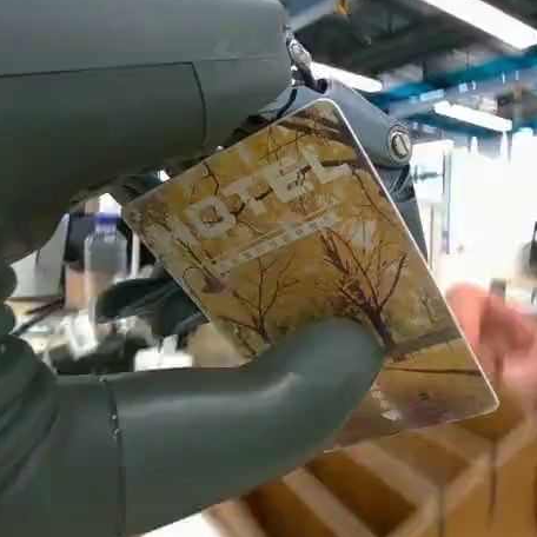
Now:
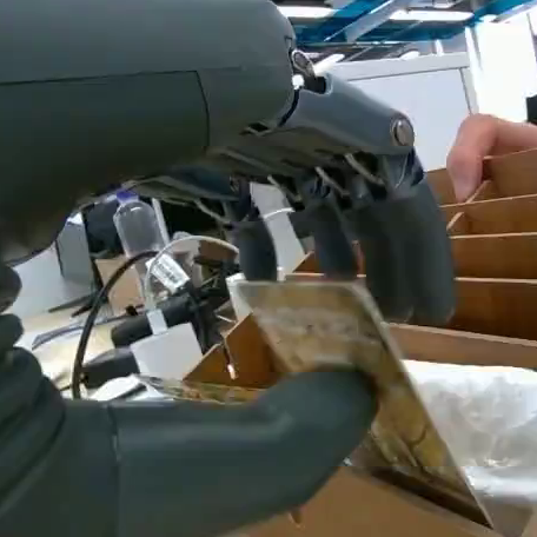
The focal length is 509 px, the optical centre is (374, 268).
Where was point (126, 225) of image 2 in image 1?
[94, 251]
